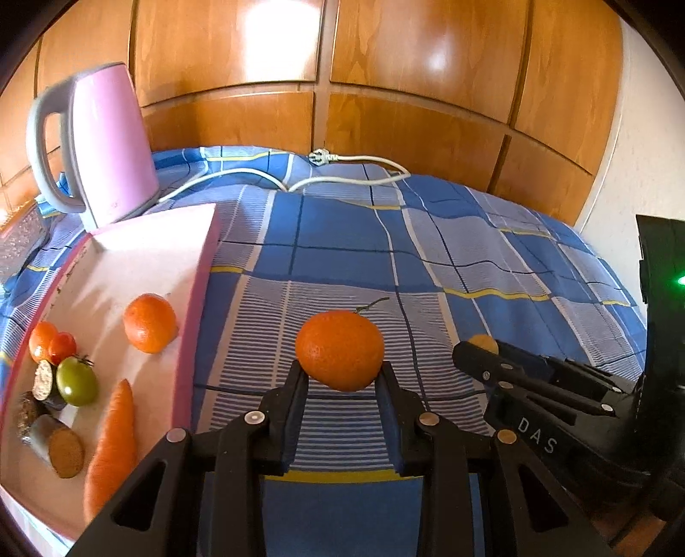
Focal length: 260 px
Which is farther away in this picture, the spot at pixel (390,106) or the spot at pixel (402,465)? The spot at pixel (390,106).
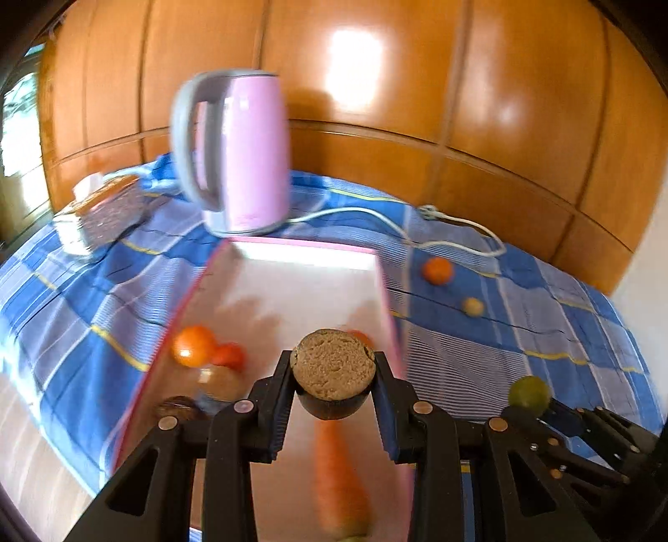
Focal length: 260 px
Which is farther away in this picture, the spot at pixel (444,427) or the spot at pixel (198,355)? The spot at pixel (198,355).
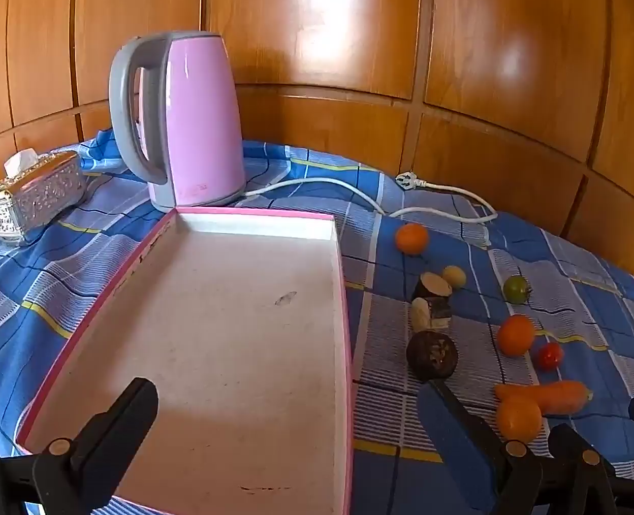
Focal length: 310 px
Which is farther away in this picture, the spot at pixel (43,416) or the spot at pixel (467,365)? The spot at pixel (467,365).
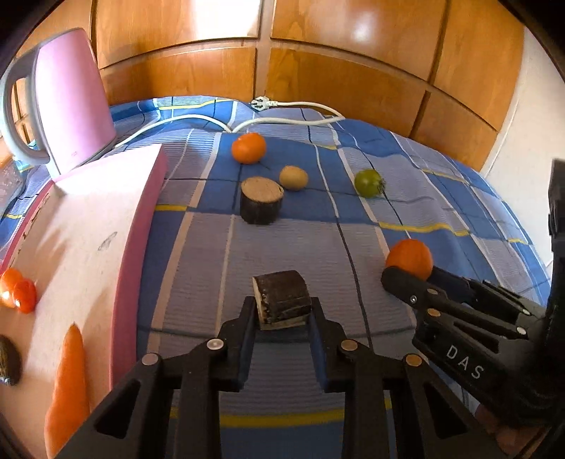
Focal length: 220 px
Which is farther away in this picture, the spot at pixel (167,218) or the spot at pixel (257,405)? The spot at pixel (167,218).
